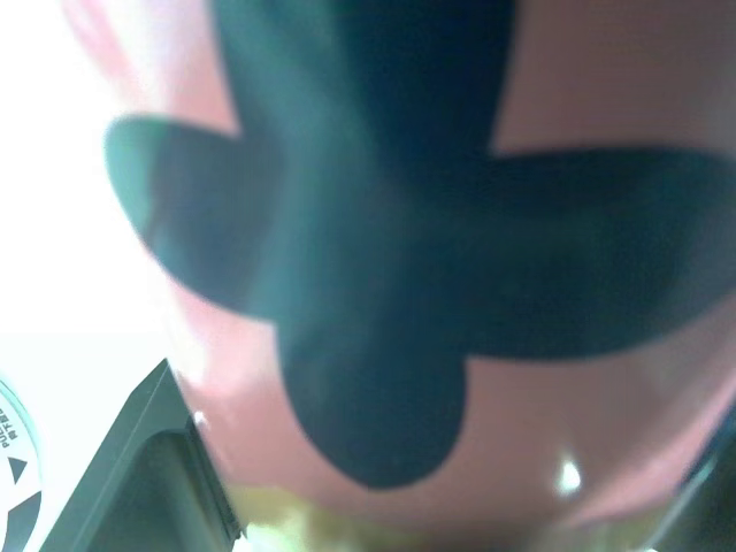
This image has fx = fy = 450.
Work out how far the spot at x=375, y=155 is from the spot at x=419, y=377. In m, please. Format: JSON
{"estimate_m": 0.035}
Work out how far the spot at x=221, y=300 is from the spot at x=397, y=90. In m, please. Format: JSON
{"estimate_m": 0.046}
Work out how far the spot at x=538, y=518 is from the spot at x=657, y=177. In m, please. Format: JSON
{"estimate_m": 0.068}
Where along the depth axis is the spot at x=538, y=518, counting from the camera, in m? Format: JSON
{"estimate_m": 0.088}
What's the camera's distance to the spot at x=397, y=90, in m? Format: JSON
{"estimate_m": 0.068}
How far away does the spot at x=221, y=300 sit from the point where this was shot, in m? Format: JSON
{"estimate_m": 0.080}
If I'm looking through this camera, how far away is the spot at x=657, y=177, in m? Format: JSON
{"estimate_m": 0.080}
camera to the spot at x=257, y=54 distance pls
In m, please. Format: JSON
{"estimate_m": 0.076}
